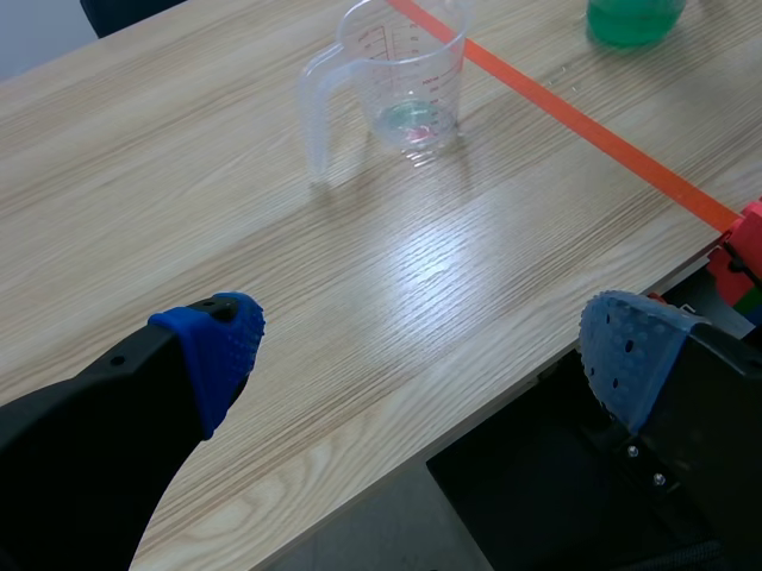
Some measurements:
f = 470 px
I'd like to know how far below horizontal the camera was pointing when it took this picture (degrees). Approximately 57°.
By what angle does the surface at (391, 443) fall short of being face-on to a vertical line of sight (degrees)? Approximately 0°.
